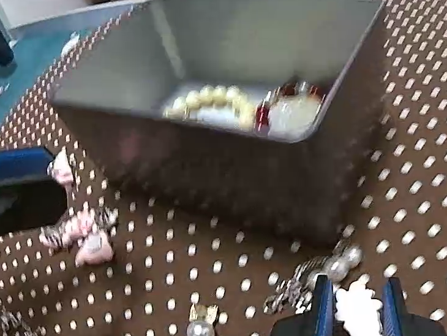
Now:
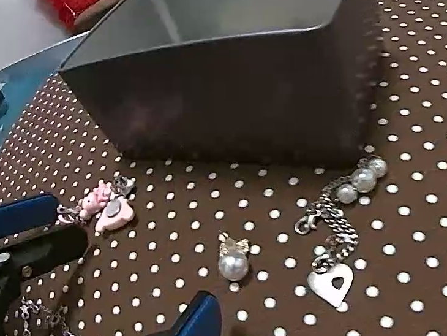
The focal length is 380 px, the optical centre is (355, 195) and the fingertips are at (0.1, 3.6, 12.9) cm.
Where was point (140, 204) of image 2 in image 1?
[120, 242]
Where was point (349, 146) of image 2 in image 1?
[327, 229]
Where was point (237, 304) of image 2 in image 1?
out of view
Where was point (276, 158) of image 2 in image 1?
[255, 223]
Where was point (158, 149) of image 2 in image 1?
[142, 189]
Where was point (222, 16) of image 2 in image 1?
[227, 51]
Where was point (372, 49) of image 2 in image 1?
[371, 114]
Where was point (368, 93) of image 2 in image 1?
[358, 165]
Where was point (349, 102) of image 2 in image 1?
[331, 187]
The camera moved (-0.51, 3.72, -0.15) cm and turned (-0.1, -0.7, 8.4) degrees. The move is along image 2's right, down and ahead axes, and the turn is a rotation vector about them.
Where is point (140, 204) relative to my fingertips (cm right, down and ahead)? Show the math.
Same point in image 1: (120, 242)
Lens distortion: too large to triangulate
Depth by eye ≈ 17.2 cm
Right of the camera ≈ -11.0 cm
Down from the camera ≈ 0.5 cm
From the fingertips = (right, down, depth) − fingertips = (-11.0, 0.5, 17.2) − (0.1, 3.6, 12.9) = (-11.1, -3.1, 4.3) cm
If I closed now, would that point be between the fingertips? no
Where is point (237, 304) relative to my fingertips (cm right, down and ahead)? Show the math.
Same point in image 1: out of view, so can't triangulate
Depth by eye ≈ 13.8 cm
Right of the camera ≈ -4.6 cm
Down from the camera ≈ 4.2 cm
From the fingertips = (right, down, depth) − fingertips = (-4.6, 4.2, 13.8) − (0.1, 3.6, 12.9) = (-4.7, 0.6, 0.9) cm
If I closed now, would that point be between the fingertips? maybe
